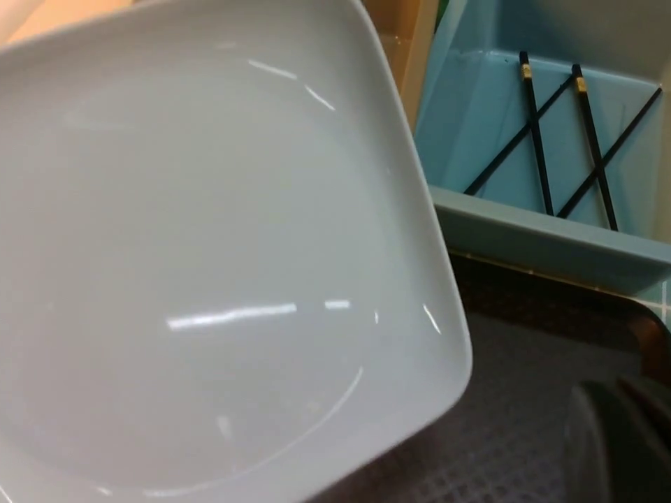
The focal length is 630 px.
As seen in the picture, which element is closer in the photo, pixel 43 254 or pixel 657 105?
pixel 43 254

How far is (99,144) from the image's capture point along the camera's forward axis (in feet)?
0.910

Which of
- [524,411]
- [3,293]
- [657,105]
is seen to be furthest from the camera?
[657,105]

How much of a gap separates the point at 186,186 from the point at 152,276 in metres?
0.041

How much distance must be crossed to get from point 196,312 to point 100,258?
0.147 feet

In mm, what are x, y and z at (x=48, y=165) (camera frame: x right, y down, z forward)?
(-117, -35, 271)

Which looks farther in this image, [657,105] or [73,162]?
[657,105]

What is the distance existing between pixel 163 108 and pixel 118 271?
0.073 metres

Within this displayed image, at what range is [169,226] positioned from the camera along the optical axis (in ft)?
0.919

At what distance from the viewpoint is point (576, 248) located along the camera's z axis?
1.297 feet

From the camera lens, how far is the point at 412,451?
388mm

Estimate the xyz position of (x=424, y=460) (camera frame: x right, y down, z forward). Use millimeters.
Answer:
(55, 128, 385)

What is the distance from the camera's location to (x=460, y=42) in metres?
0.509

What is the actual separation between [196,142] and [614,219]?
1.075 feet

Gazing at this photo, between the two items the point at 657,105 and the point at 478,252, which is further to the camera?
the point at 657,105

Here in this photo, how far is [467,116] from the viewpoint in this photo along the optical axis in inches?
21.26

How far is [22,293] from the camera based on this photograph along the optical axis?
0.860ft

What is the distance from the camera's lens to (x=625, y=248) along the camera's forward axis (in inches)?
14.41

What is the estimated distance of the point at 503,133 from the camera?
1.732 ft

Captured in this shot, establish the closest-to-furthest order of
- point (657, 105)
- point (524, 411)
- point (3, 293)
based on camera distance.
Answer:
point (3, 293), point (524, 411), point (657, 105)

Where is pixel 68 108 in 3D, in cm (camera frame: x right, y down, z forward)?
(-11.0, -5.9, 27.3)

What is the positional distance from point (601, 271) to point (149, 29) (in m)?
0.312

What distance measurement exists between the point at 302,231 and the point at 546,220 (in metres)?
0.167
